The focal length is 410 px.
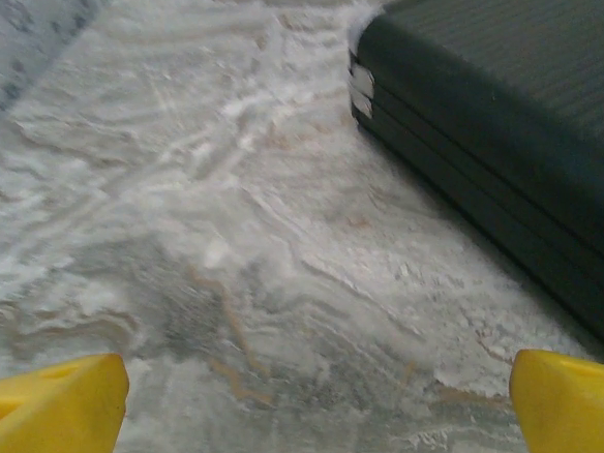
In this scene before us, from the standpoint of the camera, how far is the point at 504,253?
0.496 ft

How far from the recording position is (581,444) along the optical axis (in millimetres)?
70

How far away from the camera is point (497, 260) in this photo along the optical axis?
0.540 ft

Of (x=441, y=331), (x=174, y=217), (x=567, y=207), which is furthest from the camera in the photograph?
(x=174, y=217)

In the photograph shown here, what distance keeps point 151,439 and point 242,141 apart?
0.15 metres

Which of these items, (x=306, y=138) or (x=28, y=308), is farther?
(x=306, y=138)

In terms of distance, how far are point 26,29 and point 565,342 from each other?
0.44 m

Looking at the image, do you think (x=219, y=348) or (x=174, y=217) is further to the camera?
(x=174, y=217)

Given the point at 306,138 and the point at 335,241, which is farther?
the point at 306,138

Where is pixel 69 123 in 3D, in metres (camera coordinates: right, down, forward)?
(-0.149, -0.066, 0.260)

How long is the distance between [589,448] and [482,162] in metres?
0.09

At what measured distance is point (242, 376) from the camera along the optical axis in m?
0.15

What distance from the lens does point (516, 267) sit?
14.7cm

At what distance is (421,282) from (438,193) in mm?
39

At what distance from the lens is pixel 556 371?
0.08 m

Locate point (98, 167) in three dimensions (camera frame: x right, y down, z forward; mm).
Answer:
(-115, -34, 231)

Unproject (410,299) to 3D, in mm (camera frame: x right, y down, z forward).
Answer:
(43, 29, 159)

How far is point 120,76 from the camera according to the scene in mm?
290

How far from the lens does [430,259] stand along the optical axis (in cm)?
16.9

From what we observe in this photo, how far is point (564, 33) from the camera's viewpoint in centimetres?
14.4

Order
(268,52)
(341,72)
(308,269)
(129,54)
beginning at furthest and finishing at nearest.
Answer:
(129,54) > (268,52) > (341,72) > (308,269)

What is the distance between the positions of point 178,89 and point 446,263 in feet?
0.67

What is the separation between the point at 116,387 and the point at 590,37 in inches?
7.27
